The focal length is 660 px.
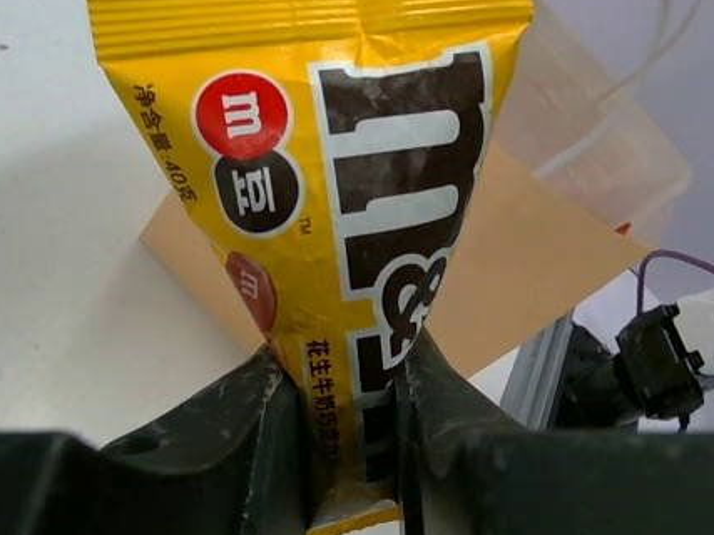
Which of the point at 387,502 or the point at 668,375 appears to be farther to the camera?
the point at 668,375

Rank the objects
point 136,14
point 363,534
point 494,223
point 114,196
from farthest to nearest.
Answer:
point 114,196 > point 363,534 > point 494,223 > point 136,14

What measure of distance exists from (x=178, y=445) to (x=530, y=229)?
0.737 ft

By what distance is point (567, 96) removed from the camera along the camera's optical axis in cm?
38.7

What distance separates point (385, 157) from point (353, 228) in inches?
0.47

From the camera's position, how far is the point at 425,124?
0.326 ft

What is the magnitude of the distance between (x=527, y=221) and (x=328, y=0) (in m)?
0.195

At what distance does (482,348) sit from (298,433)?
24.9cm

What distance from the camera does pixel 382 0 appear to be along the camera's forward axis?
0.316 ft

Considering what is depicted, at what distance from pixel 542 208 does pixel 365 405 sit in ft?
0.559

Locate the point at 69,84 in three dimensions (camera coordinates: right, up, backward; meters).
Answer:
(-0.217, 0.138, -0.498)

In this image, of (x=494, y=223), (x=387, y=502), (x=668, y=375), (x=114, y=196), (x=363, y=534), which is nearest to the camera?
(x=387, y=502)

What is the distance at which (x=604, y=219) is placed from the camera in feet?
1.287

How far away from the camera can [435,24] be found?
0.097m

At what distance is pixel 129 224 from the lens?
1.517ft

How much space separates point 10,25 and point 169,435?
1.707 feet

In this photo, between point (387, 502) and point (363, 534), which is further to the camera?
point (363, 534)

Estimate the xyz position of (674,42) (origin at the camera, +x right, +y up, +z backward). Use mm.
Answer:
(349, 247, -699)

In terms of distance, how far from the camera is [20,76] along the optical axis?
476 mm

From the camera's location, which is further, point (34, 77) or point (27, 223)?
point (34, 77)

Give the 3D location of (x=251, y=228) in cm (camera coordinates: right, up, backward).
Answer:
(-1.6, 0.6, -10.2)

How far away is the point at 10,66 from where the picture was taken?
18.74 inches

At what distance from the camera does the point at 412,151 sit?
0.329 feet
